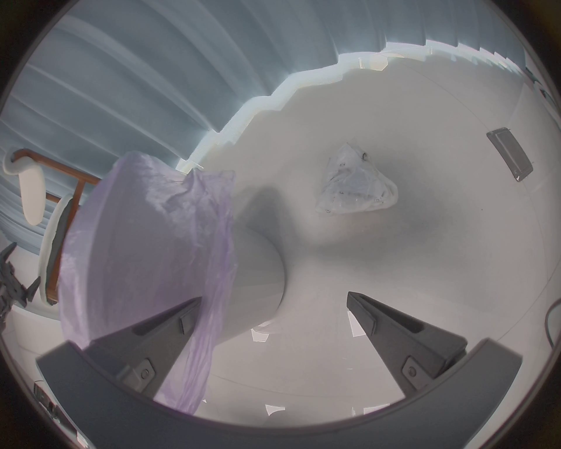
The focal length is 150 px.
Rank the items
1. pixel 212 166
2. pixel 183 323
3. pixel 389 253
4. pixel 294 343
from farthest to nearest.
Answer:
pixel 212 166 → pixel 294 343 → pixel 389 253 → pixel 183 323

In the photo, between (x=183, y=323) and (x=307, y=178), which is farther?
(x=307, y=178)

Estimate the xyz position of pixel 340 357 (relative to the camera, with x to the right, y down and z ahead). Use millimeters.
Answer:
(89, 194, 167)

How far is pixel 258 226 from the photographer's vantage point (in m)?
0.31

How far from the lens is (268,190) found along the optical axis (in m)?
0.32

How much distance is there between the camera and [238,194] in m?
0.37

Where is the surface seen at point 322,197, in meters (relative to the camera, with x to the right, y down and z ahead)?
(0.057, -0.037, 0.201)

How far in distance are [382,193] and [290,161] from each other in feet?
0.71

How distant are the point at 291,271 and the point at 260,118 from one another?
1.562 feet

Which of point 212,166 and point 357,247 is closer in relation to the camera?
point 357,247

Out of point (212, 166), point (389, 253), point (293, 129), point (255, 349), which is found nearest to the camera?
point (389, 253)

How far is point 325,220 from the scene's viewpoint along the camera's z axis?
24.2 cm

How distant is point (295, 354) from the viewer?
19.8 cm

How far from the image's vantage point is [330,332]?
7.37 inches

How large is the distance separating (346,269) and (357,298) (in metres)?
0.13

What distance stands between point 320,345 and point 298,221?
0.20 meters

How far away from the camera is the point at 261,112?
1.464ft

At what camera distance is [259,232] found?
0.30m

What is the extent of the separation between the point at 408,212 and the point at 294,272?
0.20 meters

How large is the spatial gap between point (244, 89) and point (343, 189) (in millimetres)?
530

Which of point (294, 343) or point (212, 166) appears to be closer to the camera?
point (294, 343)

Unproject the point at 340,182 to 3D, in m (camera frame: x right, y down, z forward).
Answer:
(0.079, -0.055, 0.185)

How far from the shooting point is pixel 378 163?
221 millimetres
